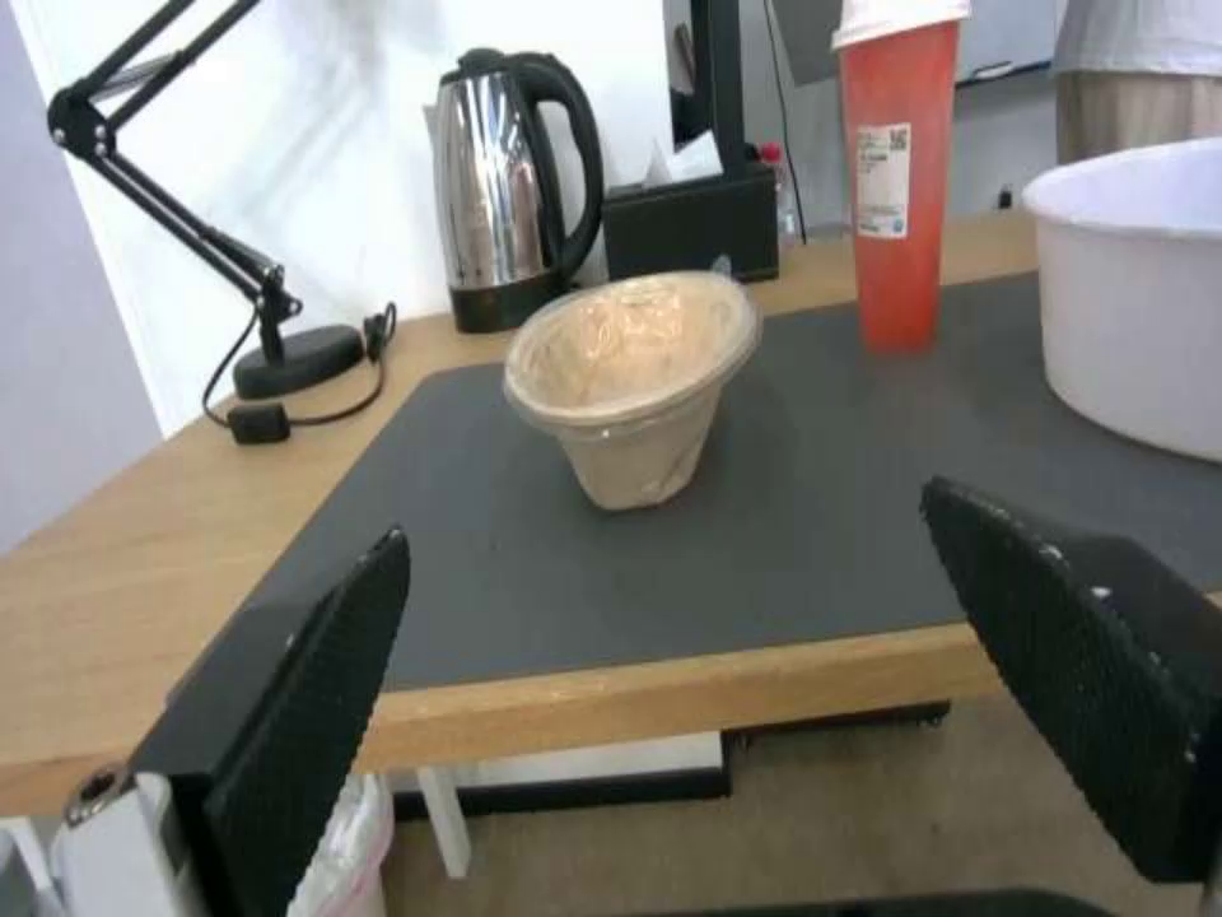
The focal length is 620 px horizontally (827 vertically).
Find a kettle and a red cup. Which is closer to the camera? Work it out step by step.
Kettle: at (511, 256), depth ≈ 76.0 cm
Red cup: at (898, 78), depth ≈ 41.7 cm
Comparison: 41.7 < 76.0
Answer: red cup
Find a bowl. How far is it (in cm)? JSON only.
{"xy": [621, 367], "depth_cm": 45.3}
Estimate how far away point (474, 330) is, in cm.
79.5
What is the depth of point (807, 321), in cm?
58.3
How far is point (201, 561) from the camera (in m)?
0.426
